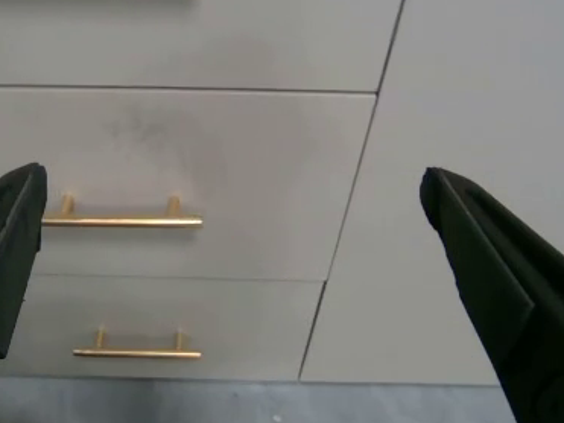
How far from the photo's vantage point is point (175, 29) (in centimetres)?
32.7

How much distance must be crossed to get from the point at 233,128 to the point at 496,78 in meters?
0.20

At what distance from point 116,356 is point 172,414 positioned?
15.3 cm

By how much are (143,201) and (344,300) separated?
0.28 meters

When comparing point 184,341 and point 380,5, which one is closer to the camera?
point 380,5

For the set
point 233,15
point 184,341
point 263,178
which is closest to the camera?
point 233,15

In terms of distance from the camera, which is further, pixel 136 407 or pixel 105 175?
pixel 136 407

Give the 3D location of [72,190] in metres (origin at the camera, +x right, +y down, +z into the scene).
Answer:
(-0.190, -0.018, 0.425)

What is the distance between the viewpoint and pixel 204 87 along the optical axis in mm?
366

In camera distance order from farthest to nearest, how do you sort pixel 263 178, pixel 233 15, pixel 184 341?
1. pixel 184 341
2. pixel 263 178
3. pixel 233 15

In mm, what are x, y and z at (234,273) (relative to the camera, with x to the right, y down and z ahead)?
(-53, 67, 544)

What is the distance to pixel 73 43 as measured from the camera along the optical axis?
32.2 centimetres

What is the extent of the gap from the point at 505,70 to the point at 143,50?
0.27m

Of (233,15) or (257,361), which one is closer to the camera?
(233,15)

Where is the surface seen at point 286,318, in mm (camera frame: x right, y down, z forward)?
(2, 131, 623)

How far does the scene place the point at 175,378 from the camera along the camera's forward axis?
0.73m

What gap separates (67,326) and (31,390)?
188mm

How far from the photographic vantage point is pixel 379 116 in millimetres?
409

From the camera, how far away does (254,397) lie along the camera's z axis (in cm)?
73.5

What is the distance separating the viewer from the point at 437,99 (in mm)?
404

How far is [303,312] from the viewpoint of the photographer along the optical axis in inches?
24.23

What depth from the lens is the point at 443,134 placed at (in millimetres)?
433

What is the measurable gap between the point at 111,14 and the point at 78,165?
14.4 centimetres
